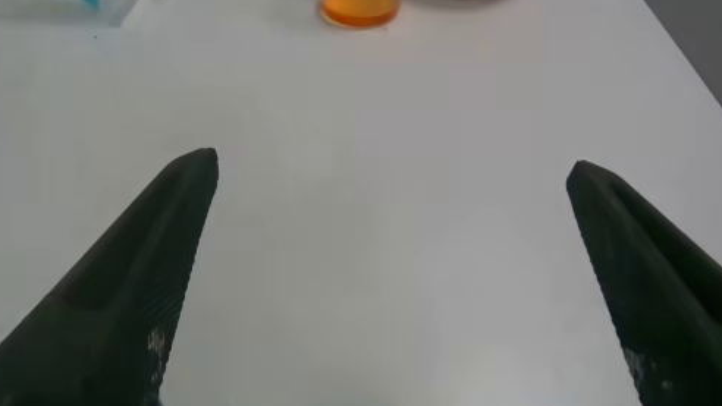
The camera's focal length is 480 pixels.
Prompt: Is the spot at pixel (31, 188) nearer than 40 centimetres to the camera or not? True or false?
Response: True

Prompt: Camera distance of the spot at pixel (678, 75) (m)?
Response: Somewhere near 0.389 metres.

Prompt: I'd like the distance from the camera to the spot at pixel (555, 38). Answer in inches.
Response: I'd say 16.4 inches.

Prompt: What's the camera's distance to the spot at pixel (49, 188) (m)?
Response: Its depth is about 0.288 metres.

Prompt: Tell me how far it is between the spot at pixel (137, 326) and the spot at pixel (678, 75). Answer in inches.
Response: Approximately 17.6 inches.

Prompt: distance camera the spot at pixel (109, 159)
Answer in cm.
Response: I'd estimate 30.5 centimetres.

